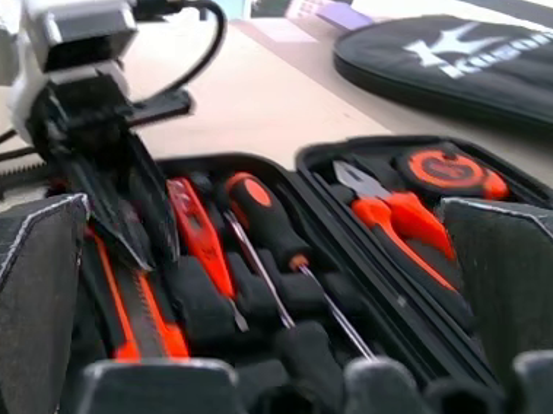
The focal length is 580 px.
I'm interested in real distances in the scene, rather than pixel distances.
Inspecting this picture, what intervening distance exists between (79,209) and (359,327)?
0.179 metres

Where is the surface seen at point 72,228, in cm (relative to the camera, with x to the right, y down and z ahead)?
(-3.4, 0.3, 9.5)

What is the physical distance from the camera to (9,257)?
67mm

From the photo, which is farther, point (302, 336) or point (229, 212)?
point (229, 212)

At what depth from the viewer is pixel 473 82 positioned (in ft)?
1.661

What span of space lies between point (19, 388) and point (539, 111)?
46.1 centimetres

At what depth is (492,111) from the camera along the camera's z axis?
0.474m

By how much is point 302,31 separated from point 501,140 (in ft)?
1.118

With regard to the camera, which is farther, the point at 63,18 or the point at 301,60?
the point at 301,60

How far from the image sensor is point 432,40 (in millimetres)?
615

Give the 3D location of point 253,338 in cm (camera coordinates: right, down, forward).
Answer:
(-1.0, 5.5, 24.3)

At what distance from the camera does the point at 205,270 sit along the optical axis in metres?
0.266

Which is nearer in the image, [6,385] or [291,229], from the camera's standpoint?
[6,385]

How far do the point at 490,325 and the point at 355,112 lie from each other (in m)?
0.436

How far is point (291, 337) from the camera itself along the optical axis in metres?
0.233

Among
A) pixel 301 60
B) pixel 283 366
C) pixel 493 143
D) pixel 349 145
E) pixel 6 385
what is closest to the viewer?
pixel 6 385

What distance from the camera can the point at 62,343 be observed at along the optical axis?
8.4 centimetres

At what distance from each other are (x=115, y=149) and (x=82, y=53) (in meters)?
0.055

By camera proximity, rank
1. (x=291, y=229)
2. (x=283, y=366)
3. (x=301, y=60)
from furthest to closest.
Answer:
(x=301, y=60), (x=291, y=229), (x=283, y=366)

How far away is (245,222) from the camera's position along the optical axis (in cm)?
31.3

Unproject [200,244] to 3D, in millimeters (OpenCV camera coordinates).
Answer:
(-37, 18, 280)

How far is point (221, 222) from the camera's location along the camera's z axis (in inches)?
12.19

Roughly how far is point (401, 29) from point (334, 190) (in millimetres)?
382
